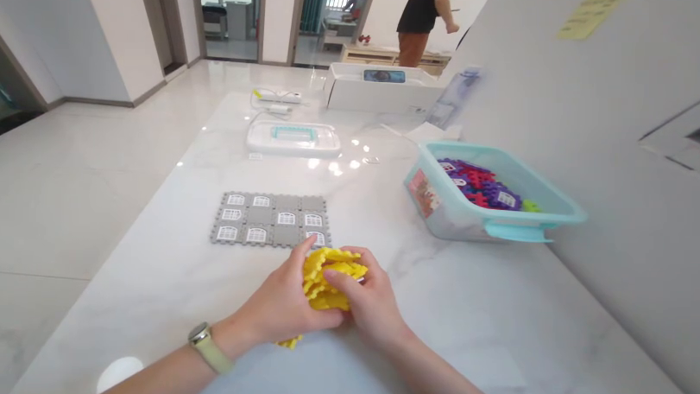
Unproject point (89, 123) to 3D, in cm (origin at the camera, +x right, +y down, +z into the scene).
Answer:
(-188.5, -70.8, 150.7)

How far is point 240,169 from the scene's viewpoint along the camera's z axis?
540 mm

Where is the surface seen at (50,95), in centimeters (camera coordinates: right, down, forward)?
(-250.4, -114.0, 163.6)

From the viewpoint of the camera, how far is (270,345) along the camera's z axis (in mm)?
302

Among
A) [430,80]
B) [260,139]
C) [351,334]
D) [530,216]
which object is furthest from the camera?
[430,80]

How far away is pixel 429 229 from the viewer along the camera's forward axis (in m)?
0.54

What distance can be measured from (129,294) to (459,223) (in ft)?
1.62

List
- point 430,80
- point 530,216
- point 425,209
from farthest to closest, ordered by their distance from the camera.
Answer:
1. point 430,80
2. point 425,209
3. point 530,216

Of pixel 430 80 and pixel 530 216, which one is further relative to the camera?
pixel 430 80

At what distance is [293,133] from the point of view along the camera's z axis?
2.291ft

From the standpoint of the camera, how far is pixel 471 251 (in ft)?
1.72

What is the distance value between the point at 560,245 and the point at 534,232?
0.393 feet

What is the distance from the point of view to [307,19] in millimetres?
4994

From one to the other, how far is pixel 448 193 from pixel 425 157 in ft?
0.35

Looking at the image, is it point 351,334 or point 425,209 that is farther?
point 425,209

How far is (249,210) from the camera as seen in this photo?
0.45 m

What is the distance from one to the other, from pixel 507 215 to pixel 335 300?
293 millimetres

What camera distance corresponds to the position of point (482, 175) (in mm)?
585

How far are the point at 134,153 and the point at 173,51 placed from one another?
242.1 cm

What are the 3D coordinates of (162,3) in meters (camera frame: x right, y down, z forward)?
(-1.856, -2.619, 2.192)

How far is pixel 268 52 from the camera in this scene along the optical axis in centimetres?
343.6

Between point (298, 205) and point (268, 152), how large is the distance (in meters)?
0.22

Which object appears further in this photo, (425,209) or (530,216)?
(425,209)
